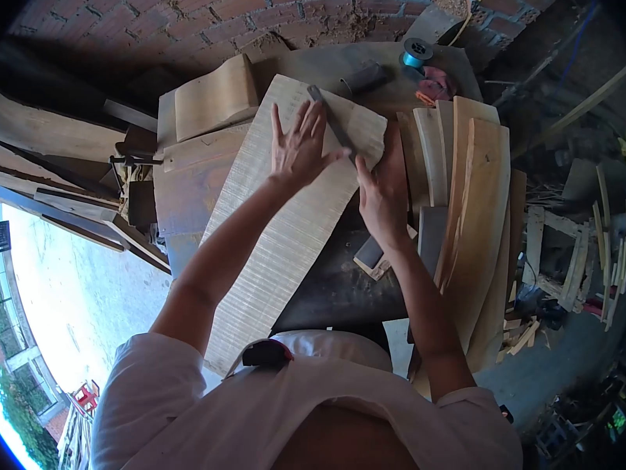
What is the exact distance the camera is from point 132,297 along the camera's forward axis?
1.44 metres

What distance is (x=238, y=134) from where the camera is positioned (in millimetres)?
489

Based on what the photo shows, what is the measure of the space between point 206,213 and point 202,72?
2.358ft

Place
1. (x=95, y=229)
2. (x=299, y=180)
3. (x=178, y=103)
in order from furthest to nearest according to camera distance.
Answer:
(x=95, y=229) → (x=178, y=103) → (x=299, y=180)

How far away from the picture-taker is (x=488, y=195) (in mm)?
339

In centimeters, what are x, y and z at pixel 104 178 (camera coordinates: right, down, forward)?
(-105.5, -28.9, 84.9)

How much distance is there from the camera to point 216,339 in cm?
57.0

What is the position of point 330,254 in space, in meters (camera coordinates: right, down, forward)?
(0.038, 0.044, 0.526)

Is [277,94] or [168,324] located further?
[277,94]

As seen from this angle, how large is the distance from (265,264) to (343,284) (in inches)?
7.00

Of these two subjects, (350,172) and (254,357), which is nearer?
(254,357)

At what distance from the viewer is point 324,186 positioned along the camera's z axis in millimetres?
440

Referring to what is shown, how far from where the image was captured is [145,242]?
0.87 m

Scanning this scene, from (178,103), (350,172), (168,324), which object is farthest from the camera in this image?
(178,103)

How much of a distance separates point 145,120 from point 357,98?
0.74 m

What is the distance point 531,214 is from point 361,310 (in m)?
1.31

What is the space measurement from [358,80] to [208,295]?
0.49 meters

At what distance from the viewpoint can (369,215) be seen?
37.0 centimetres

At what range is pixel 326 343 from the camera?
41.6 centimetres

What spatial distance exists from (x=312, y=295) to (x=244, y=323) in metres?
0.19

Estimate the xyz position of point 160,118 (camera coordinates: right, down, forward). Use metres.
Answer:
(-0.440, -0.339, 0.535)

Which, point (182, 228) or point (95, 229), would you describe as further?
point (95, 229)

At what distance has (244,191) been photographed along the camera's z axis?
459mm
